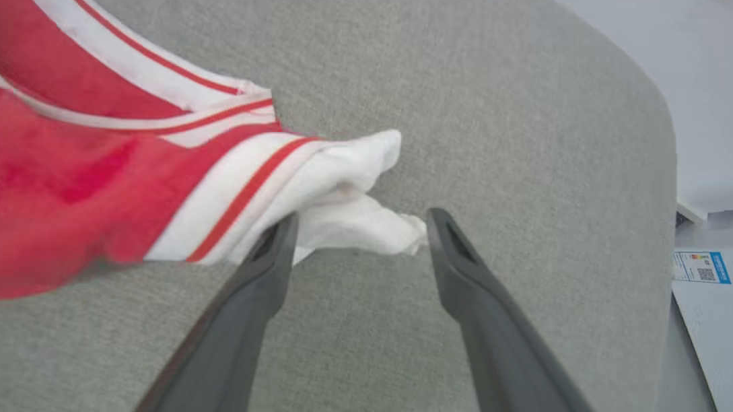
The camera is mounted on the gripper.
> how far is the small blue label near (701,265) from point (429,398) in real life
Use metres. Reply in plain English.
Looks like 0.974 metres.
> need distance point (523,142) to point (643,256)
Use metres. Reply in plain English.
Roughly 0.138 metres.
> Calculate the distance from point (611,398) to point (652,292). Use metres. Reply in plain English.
My estimate is 0.091 metres.
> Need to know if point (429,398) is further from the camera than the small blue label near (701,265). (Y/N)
N.
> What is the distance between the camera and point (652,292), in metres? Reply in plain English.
Depth: 0.253 metres.
